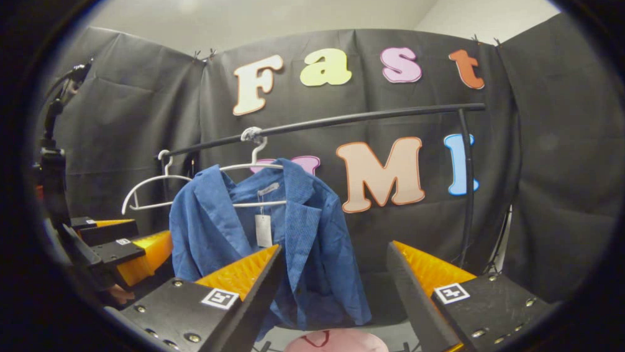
Measured from the camera, the farther of the spot at (345,295) and the spot at (404,231) is the spot at (404,231).
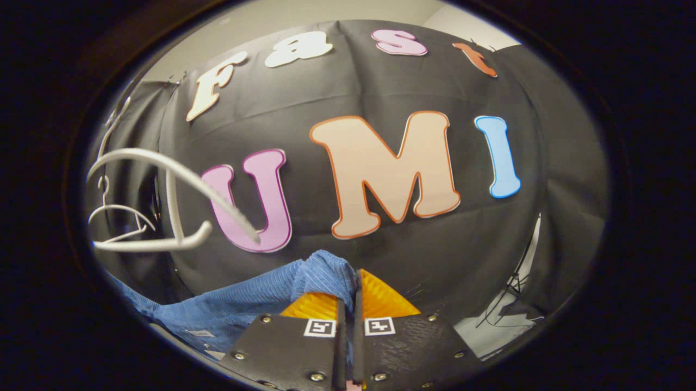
Measured from the camera, the farther of the spot at (333,96) and the spot at (319,295) is the spot at (333,96).
